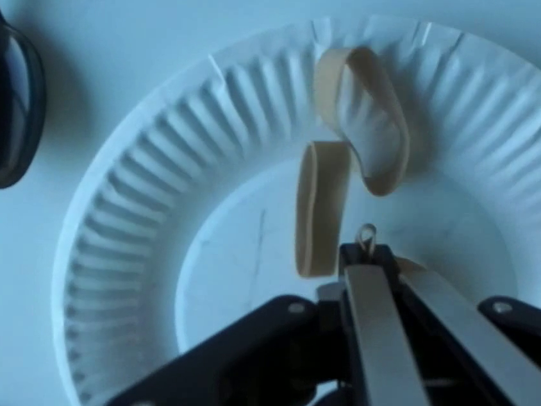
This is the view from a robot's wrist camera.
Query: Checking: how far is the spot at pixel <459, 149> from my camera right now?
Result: The camera is 17.3 centimetres from the spot at pixel <459, 149>.
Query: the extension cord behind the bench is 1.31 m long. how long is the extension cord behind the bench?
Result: the extension cord is 1.31 m long.
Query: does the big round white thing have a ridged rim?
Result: yes, its rim is ridged all the way along the part in view.
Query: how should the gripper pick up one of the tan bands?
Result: pinch it gently by one edge and lift slowly so it doesn't snag on the other band.
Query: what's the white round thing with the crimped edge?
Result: it's a paper plate.
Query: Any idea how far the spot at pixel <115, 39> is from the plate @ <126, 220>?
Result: Approximately 6.6 centimetres.
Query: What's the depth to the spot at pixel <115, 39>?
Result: The camera is 17.0 centimetres from the spot at pixel <115, 39>.
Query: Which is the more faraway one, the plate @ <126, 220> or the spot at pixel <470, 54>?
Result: The plate @ <126, 220>, it's more distant.
